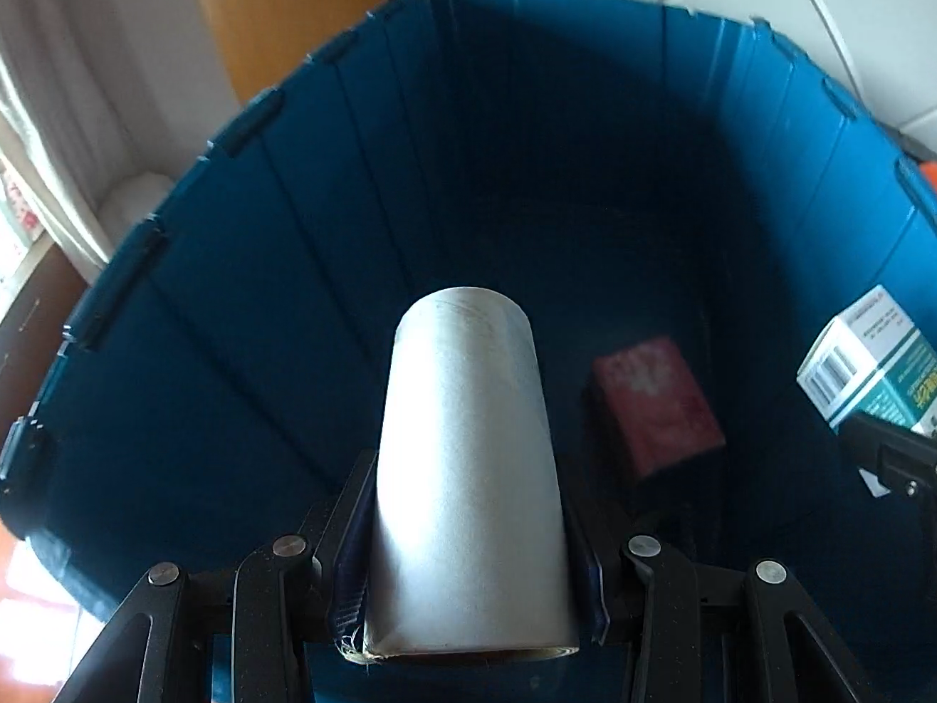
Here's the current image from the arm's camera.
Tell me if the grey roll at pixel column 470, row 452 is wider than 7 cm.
No

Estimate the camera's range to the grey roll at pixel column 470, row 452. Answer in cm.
It's 9 cm away.

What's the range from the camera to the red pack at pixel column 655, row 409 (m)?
Close to 0.34 m.

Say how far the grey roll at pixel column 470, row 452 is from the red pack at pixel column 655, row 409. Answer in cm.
About 29 cm apart.

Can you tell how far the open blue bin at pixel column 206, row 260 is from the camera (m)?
Close to 0.17 m.

